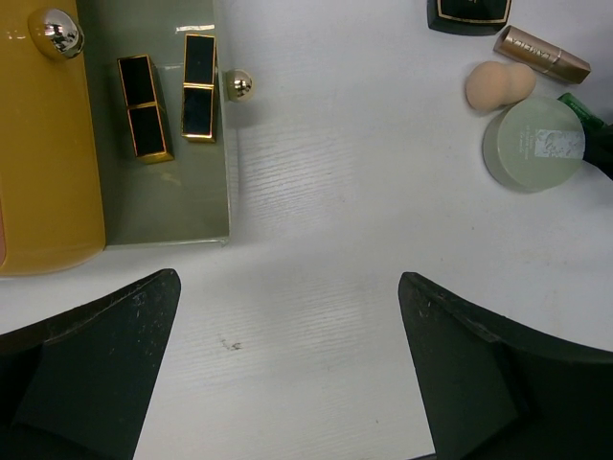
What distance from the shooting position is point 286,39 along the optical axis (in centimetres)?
31.7

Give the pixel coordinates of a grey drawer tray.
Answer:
(163, 211)

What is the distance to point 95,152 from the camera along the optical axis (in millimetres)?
219

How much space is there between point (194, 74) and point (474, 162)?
243 mm

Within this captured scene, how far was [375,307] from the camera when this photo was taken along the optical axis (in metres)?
0.33

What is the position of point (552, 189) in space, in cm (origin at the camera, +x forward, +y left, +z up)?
(33.2, -22.4, 4.2)

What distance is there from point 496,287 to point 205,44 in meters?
0.31

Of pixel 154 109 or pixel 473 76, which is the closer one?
pixel 154 109

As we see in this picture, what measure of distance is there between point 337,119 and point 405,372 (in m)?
0.23

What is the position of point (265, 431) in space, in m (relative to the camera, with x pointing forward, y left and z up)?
(0.328, 0.032, -0.172)

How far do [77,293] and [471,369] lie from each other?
0.33m

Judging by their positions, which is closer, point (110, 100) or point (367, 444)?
point (110, 100)

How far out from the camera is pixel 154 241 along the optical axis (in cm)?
23.2

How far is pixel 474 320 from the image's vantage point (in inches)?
3.67

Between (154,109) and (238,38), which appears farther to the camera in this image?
(238,38)

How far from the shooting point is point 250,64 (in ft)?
1.04

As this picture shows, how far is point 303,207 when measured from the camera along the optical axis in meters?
0.32

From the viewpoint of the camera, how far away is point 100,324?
93 mm
